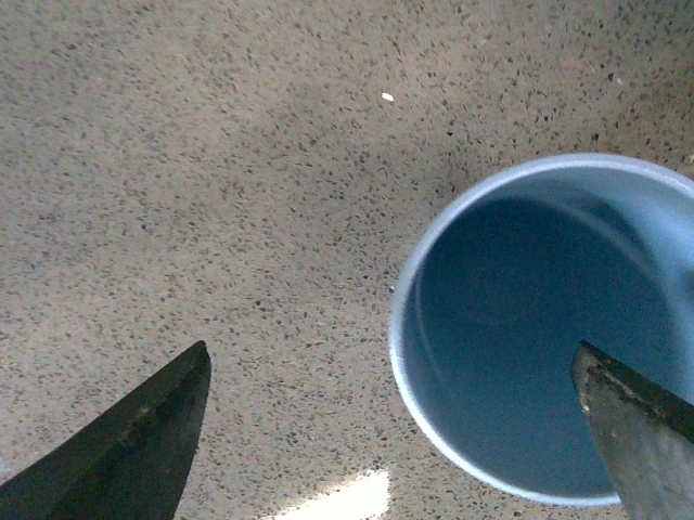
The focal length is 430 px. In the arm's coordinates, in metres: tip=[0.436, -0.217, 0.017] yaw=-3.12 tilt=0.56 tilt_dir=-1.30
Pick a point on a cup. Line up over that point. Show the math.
Cup: at (536, 291)
Spot straight below the gripper: (384, 357)
Error right in the image ~ 0.060 m
Error up in the image ~ 0.013 m
Image right, in the arm's axes = (cos(yaw), sin(yaw)) = (cos(-3.12), sin(-3.12)) = (-1.000, -0.022)
Image up, in the arm's axes = (-sin(yaw), cos(yaw)) = (0.022, -1.000)
Move = error right * image right + error up * image up = 0.060 * (-1.000, -0.022) + 0.013 * (0.022, -1.000) = (-0.060, -0.014) m
Goal = tip + move = (0.436, -0.217) + (-0.060, -0.014) = (0.376, -0.231) m
Distance to move = sqrt((-0.060)**2 + (-0.014)**2) = 0.062 m
Lined up to begin with (within 0.02 m)? 0.062 >= 0.02, so no
